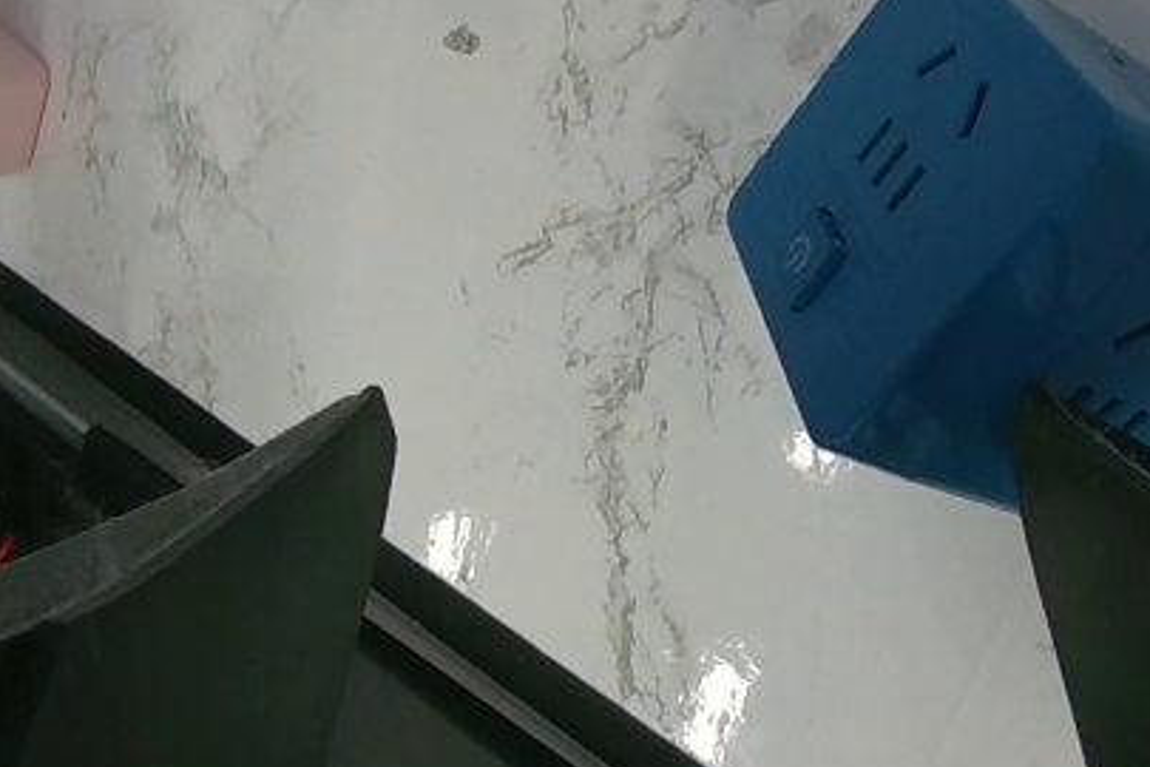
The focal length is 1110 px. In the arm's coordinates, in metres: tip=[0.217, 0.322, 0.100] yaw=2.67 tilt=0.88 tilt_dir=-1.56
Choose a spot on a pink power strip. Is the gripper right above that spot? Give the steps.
Pink power strip: pixel (9, 78)
Spot straight below the gripper: (913, 325)
Gap right in the picture ≈ -0.287 m
Gap up in the picture ≈ 0.058 m
Picture right, in the arm's axes = (cos(yaw), sin(yaw)) = (cos(2.67), sin(2.67)) = (-0.891, 0.454)
Picture up, in the arm's axes = (-sin(yaw), cos(yaw)) = (-0.454, -0.891)
Move = gap right * picture right + gap up * picture up = -0.287 * (-0.891, 0.454) + 0.058 * (-0.454, -0.891) = (0.229, -0.182) m
Goal = tip + move = (0.217, 0.322) + (0.229, -0.182) = (0.446, 0.140) m
Length of the move = sqrt(0.229^2 + (-0.182)^2) = 0.293 m
Lined up (within 0.02 m)? 0.293 >= 0.02, so no
